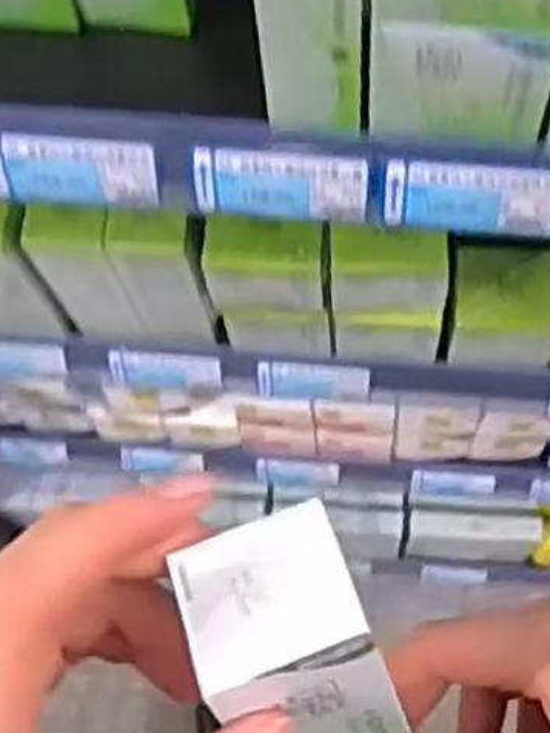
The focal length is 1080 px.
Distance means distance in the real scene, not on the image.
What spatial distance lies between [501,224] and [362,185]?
0.07 metres

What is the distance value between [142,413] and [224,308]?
0.31 m

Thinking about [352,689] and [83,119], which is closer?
[352,689]

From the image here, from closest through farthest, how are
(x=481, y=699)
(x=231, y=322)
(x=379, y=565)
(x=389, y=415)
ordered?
(x=481, y=699) < (x=231, y=322) < (x=389, y=415) < (x=379, y=565)

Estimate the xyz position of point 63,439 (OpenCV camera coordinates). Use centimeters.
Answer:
(-20.9, 7.4, 109.6)

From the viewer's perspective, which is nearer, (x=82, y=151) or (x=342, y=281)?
(x=82, y=151)

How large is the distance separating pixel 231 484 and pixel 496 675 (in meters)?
0.84

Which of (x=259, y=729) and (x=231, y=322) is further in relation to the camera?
(x=231, y=322)

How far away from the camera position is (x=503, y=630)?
35.2cm

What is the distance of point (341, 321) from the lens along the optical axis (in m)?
0.71

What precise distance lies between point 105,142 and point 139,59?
2.16 inches

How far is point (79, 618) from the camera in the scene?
0.28m

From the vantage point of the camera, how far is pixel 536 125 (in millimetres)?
470

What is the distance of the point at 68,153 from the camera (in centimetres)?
51.9

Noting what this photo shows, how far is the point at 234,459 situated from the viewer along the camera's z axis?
1070 millimetres

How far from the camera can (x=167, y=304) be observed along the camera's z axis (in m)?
0.71

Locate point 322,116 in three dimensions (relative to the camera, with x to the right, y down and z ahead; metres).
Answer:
(0.022, -0.110, 0.480)

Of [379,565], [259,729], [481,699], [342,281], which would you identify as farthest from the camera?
[379,565]

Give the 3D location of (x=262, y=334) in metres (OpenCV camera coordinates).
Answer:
(-0.008, -0.021, 0.753)

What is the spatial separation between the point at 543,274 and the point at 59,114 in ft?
1.13

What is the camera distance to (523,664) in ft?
1.13

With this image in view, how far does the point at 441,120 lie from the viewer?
47.3 cm

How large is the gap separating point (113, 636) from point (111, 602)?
0.01 metres
